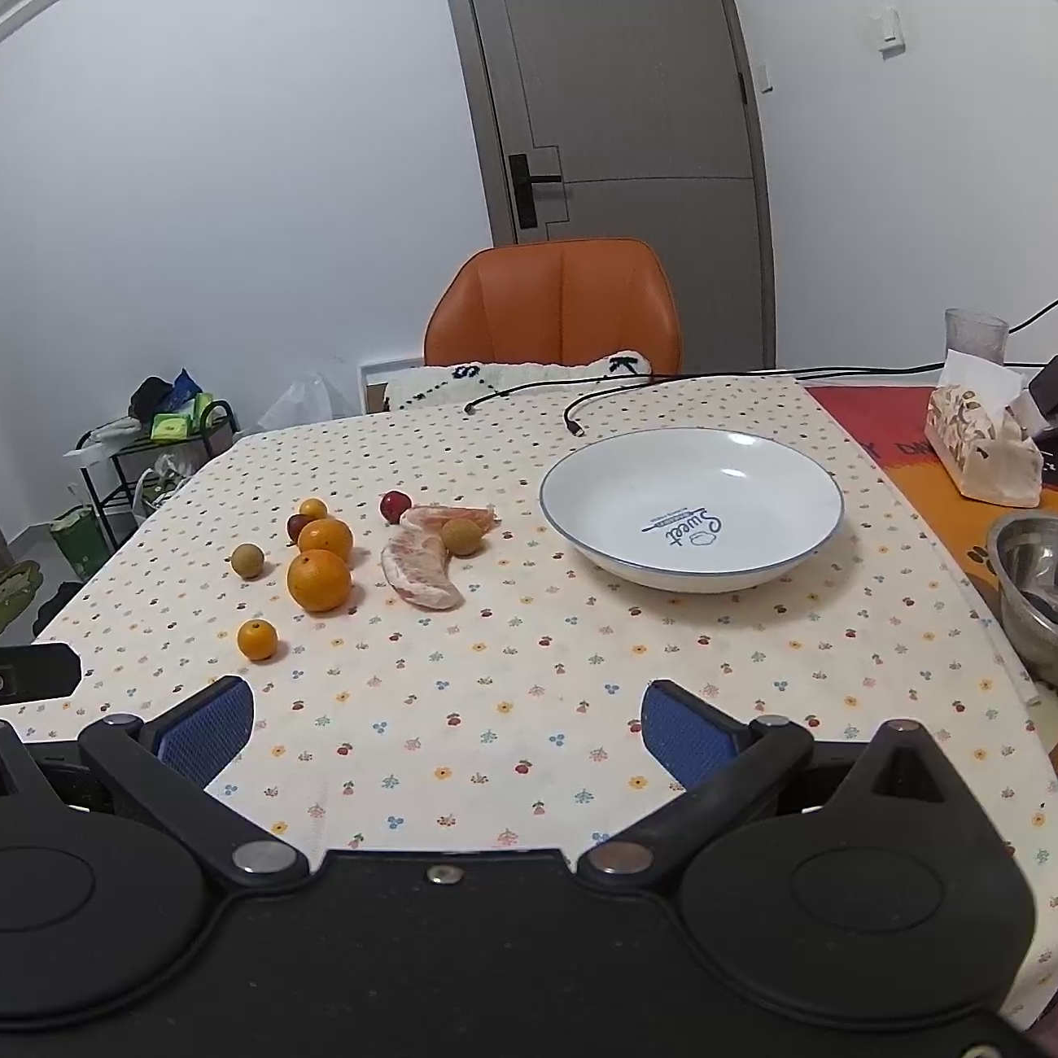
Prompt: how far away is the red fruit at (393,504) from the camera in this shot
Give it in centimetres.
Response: Around 48cm.

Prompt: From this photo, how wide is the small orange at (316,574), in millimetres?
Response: 42mm

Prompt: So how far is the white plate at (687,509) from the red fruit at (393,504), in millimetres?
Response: That's roughly 227mm.

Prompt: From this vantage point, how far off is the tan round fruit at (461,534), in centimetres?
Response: 42cm from the camera.

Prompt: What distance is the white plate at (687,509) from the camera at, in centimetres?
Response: The depth is 42cm.

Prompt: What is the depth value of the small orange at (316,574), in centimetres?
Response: About 38cm.

